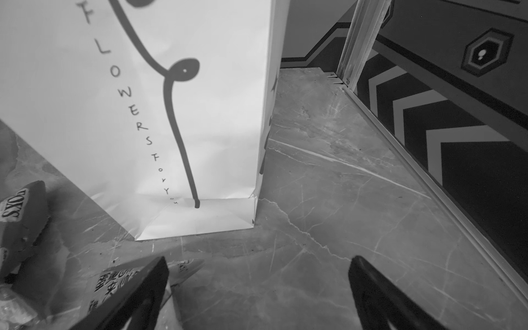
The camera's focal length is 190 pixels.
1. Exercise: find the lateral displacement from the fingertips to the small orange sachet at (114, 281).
0.103 m to the left
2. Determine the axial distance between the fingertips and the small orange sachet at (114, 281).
roughly 0.023 m
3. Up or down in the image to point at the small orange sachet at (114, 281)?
down
